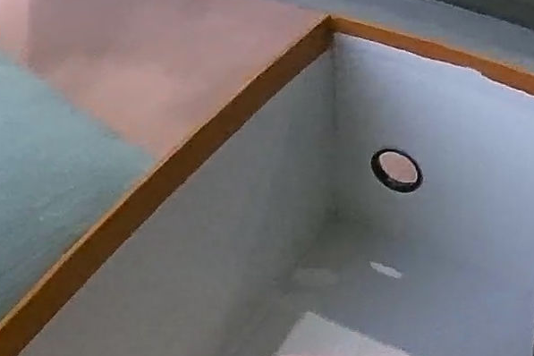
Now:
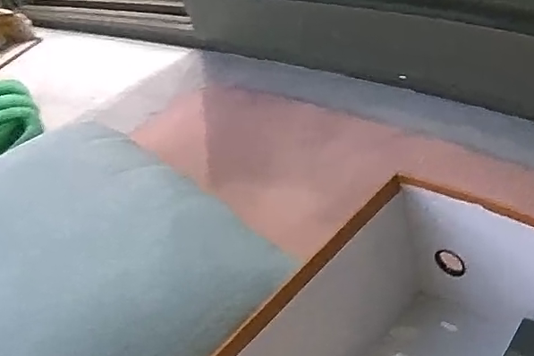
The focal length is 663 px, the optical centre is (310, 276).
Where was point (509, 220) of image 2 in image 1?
[517, 92]
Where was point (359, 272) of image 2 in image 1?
[261, 170]
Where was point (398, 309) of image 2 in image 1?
[310, 234]
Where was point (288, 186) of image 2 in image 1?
[135, 72]
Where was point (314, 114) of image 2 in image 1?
out of view
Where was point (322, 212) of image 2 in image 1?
[182, 103]
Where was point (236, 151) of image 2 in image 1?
[68, 33]
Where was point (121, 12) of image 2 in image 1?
out of view
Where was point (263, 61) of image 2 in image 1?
out of view
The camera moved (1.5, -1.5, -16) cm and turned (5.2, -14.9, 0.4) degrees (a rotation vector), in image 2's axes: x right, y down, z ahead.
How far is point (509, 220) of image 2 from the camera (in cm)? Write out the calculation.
In image 1: (517, 92)
Lens distortion: too large to triangulate
Depth ≈ 35.7 cm
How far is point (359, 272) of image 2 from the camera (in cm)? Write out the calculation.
In image 1: (261, 170)
Lens distortion: small
Without the rotation = (261, 170) rotated by (-5.2, 14.9, -0.4) degrees = (434, 230)
Parallax in x = 434 - 359 = 75 px
Pixels from centre = 434 - 310 = 124 px
Depth = (focal length * move right - pixels from centre * move ahead) / parallax = (663 * 1.5 - 124 * (-16)) / 75 = (994.5 - (-1984)) / 75 = 2978.5 / 75 = 39.7 cm
